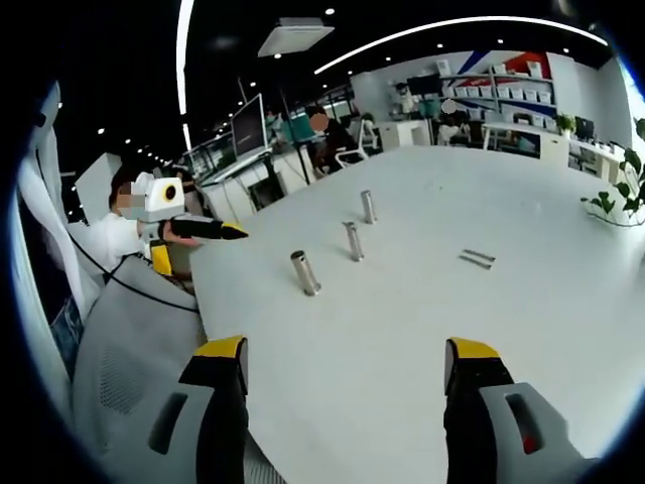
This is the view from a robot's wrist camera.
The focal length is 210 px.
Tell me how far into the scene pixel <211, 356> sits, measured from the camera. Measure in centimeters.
Looks like 6.8 centimeters.
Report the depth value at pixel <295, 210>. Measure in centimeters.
Its depth is about 59.6 centimeters.
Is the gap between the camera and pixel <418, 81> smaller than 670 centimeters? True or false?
True.
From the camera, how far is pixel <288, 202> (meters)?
Around 0.673 meters.
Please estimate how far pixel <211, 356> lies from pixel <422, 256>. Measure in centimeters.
approx 29.5 centimeters
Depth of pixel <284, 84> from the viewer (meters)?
1.574 meters from the camera.
